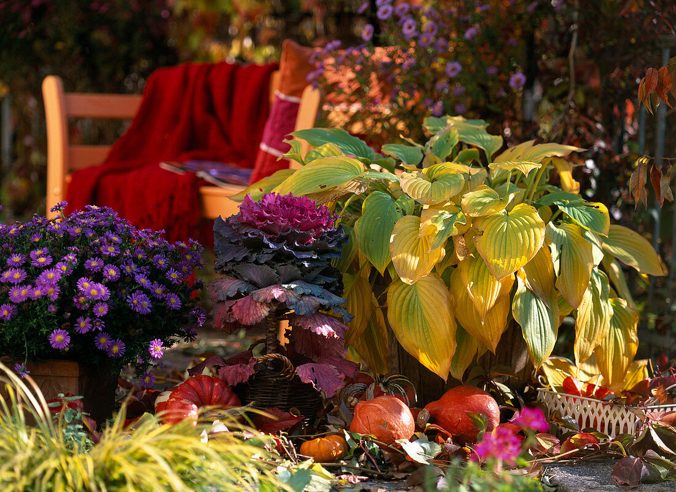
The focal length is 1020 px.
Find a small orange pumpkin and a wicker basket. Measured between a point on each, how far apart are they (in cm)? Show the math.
Small orange pumpkin: pixel (383, 419), depth ~ 213.4 cm
Wicker basket: pixel (281, 388), depth ~ 224.8 cm
Difference in the image plane ~ 22.6 cm
Depth difference = 224.8 - 213.4 = 11.4 cm
Straight-line distance = sqrt(difference in the image plane**2 + depth difference**2) = sqrt(22.6**2 + 11.4**2) = 25.3 cm
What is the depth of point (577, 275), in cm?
225.6
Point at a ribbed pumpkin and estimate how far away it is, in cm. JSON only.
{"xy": [196, 398], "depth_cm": 217.4}
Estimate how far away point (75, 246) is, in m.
2.244
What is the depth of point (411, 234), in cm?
224.2
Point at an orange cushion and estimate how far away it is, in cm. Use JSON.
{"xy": [283, 108], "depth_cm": 331.5}
